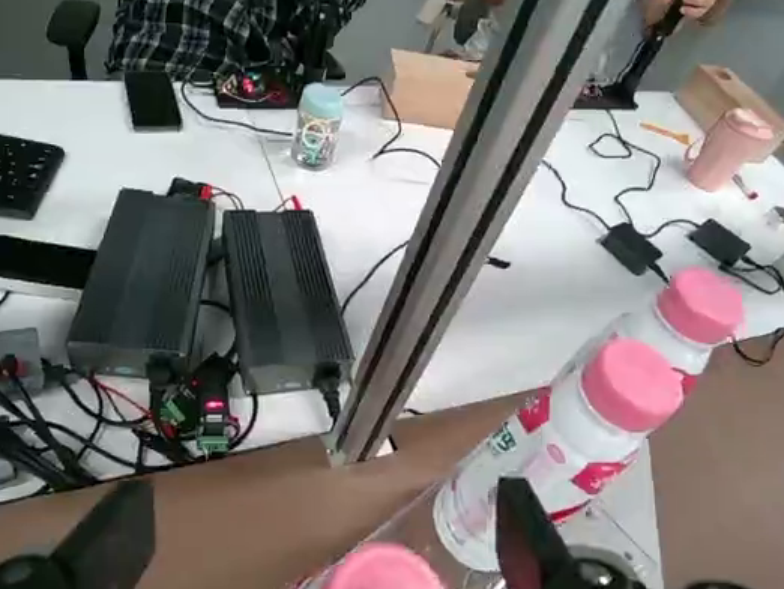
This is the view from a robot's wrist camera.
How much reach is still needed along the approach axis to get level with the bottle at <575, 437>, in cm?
11.3

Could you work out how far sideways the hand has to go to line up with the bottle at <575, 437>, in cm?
right by 10.7

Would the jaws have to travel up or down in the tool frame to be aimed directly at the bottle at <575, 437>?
down

